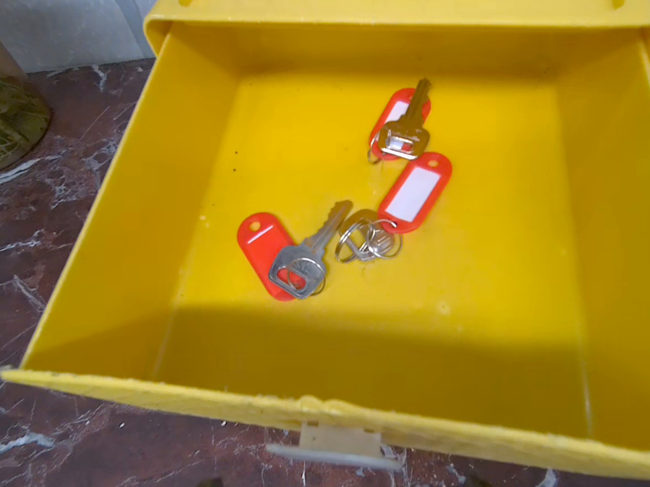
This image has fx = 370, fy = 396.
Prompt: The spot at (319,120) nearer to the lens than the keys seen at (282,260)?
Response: No

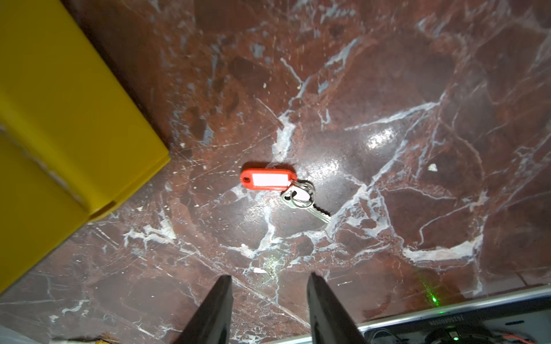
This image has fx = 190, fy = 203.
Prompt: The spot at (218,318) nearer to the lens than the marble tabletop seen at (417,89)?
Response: Yes

